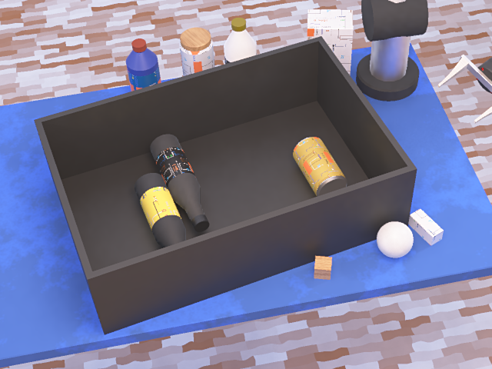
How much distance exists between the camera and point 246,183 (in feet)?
5.742

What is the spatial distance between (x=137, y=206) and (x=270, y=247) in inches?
12.77

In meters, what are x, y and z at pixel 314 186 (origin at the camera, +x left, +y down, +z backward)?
(-0.133, 0.004, -1.682)

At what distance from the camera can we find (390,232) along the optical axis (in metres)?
1.577

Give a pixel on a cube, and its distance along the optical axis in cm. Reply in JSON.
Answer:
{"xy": [323, 267], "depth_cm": 157.4}

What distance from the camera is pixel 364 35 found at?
319.6 centimetres

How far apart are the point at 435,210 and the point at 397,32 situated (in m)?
0.372

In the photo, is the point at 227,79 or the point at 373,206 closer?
the point at 373,206

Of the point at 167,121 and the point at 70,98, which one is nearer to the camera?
the point at 167,121

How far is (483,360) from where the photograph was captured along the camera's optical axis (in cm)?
230.3

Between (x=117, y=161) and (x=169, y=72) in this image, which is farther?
(x=169, y=72)

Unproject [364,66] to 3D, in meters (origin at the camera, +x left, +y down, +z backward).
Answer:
(-0.260, -0.260, -1.918)

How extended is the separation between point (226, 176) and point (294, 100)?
0.242m

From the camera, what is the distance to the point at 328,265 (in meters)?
1.576

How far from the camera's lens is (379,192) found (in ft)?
5.059

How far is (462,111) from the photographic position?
291.9 centimetres

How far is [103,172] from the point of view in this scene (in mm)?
1785

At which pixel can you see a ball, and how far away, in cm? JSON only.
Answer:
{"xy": [394, 239], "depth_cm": 157.1}

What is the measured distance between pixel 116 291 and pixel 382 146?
21.97 inches
